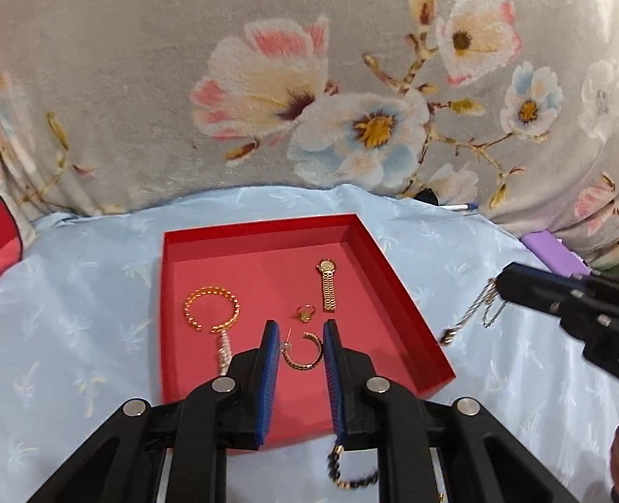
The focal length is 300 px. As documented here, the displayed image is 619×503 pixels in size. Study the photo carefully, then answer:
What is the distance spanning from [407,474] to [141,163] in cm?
46.2

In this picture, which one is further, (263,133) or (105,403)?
(263,133)

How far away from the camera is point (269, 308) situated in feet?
1.040

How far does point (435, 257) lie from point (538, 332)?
210 millimetres

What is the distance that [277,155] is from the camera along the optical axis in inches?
16.79

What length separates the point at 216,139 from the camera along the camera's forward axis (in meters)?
0.382

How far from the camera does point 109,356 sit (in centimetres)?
23.8

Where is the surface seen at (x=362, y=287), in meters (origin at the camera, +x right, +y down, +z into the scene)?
(0.065, 0.044, 0.357)

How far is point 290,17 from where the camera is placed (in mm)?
268

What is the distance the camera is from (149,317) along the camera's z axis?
28.5cm

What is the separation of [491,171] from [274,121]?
0.423 metres

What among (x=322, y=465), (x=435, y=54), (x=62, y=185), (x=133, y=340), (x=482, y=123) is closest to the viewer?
(x=322, y=465)

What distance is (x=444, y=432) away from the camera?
0.063m

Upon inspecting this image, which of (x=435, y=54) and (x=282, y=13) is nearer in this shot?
(x=282, y=13)

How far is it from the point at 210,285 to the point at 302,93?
270 mm

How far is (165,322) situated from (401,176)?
0.437 meters

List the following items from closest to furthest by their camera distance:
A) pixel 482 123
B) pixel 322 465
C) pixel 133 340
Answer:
pixel 322 465 < pixel 133 340 < pixel 482 123

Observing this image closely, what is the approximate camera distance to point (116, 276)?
31.1 cm

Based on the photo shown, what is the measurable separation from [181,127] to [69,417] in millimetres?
375

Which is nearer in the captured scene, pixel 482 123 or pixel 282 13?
pixel 282 13

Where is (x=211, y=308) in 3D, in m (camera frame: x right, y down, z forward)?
(-0.105, 0.061, 0.303)

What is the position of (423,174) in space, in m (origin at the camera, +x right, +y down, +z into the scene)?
(0.207, -0.140, 0.501)

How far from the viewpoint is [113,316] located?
0.273 metres
